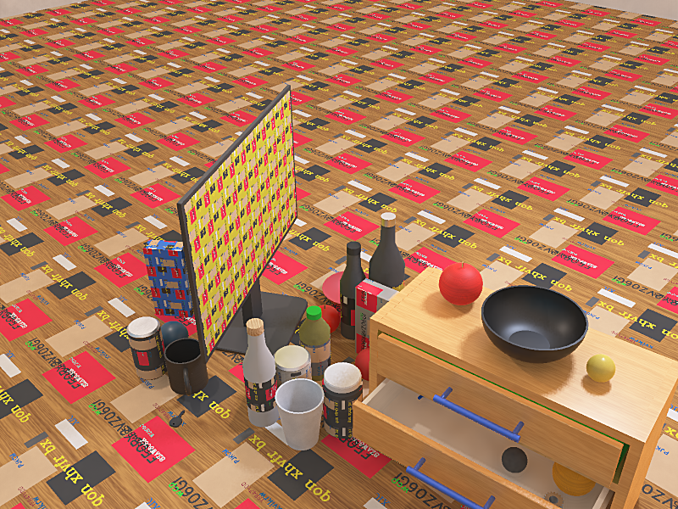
<question>Looking at this photo, what's the depth of the bottle @ (x=316, y=341)? Answer in a sentence.</question>
<answer>From where the picture was taken, the bottle @ (x=316, y=341) is about 139 centimetres away.</answer>
<question>How much extra distance from the camera does the monitor @ (x=242, y=235) have compared with the ball @ (x=601, y=368)? Answer in a sentence.</question>
<answer>The camera's distance to the monitor @ (x=242, y=235) is greater than its distance to the ball @ (x=601, y=368) by 42 centimetres.</answer>
<question>Find the distance between the spot at (x=475, y=378) and the camera. Tell me briefly.</question>
<answer>The depth of the spot at (x=475, y=378) is 104 centimetres.</answer>
<question>Can you estimate how far the ball @ (x=601, y=368) is from the bottle @ (x=316, y=341)? Answer in a sentence.</question>
<answer>The distance of the bottle @ (x=316, y=341) from the ball @ (x=601, y=368) is about 58 centimetres.</answer>
<question>How far into the scene is the spot at (x=211, y=333), counting from the camera? Answer in a sentence.</question>
<answer>Measured from the camera, the spot at (x=211, y=333) is 132 centimetres away.</answer>
<question>What's the range from the camera to the spot at (x=491, y=89)? Answer in a sentence.</question>
<answer>The z-distance from the camera to the spot at (x=491, y=89) is 284 centimetres.</answer>
<question>What's the spatial distance between the monitor @ (x=242, y=235) and the spot at (x=475, y=378)? Answer in a sentence.</question>
<answer>The distance separating the monitor @ (x=242, y=235) and the spot at (x=475, y=378) is roughly 58 centimetres.</answer>
<question>Which has the lower depth value, the spot at (x=653, y=192) or the spot at (x=328, y=485)? Answer in a sentence.</question>
<answer>Out of the spot at (x=653, y=192) and the spot at (x=328, y=485), closest to the camera is the spot at (x=328, y=485).</answer>
